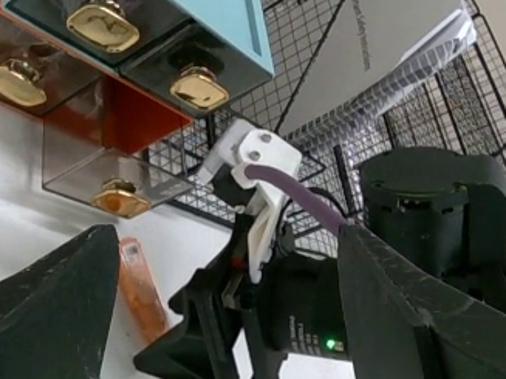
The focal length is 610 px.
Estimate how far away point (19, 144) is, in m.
0.40
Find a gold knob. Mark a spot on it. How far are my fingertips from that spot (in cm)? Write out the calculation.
Where the fingertips would meet: pixel (223, 237), depth ~ 14.9 cm
Gold knob: pixel (99, 22), depth ~ 32.6 cm
Forward = object depth - fingertip depth = 32.6 - 14.9 = 17.7 cm
Right of the fingertips ~ -7.3 cm
Down from the fingertips ~ -9.6 cm
Straight-line distance = sqrt(forward**2 + right**2 + down**2) = sqrt(17.7**2 + (-7.3)**2 + (-9.6)**2) = 21.4 cm
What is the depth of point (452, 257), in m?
0.29
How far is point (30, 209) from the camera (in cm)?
38.4
